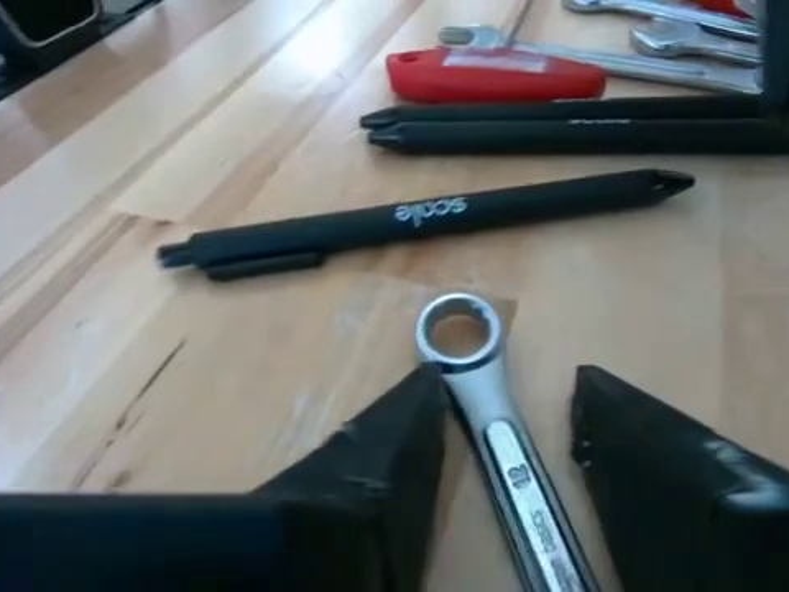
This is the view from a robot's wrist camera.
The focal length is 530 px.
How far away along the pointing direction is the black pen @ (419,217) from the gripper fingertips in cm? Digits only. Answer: 3.4
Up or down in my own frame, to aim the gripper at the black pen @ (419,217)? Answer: up
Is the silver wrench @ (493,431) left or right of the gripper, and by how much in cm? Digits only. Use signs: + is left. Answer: 0.5
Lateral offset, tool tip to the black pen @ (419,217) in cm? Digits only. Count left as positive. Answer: 2.1
